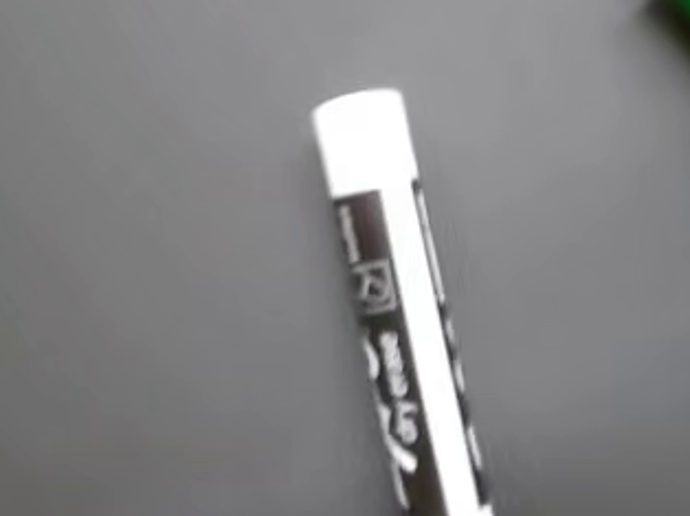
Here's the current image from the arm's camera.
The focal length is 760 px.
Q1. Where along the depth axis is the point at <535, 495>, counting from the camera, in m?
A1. 0.159 metres

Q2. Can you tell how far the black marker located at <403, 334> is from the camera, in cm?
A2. 14.8 centimetres

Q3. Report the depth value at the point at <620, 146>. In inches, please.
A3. 6.0 inches

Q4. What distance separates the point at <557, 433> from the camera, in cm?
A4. 15.7 centimetres

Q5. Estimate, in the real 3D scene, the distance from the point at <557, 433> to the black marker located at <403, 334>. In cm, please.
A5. 3.8 centimetres

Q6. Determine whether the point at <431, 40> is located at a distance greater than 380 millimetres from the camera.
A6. No

